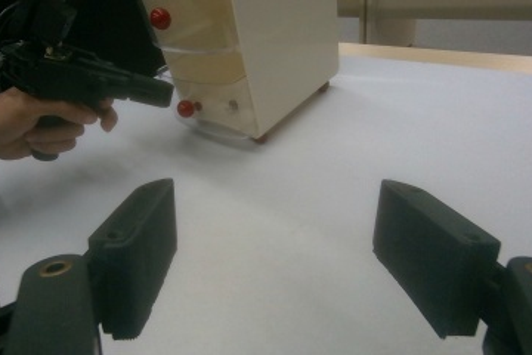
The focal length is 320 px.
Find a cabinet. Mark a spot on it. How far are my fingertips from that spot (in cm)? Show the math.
Where the fingertips would meet: at (271, 196), depth ≈ 11.2 cm
Cabinet: at (281, 52), depth ≈ 30.2 cm
Forward = object depth − fingertip depth = 30.2 − 11.2 = 19.0 cm
Right of the fingertips ≈ 2.4 cm
Down from the fingertips ≈ -12.4 cm
Distance = √(forward² + right² + down²) = √(19.0² + 2.4² + (-12.4)²) = 22.8 cm
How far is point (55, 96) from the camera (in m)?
0.271
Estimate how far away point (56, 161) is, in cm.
40.0
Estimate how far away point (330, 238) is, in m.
0.229
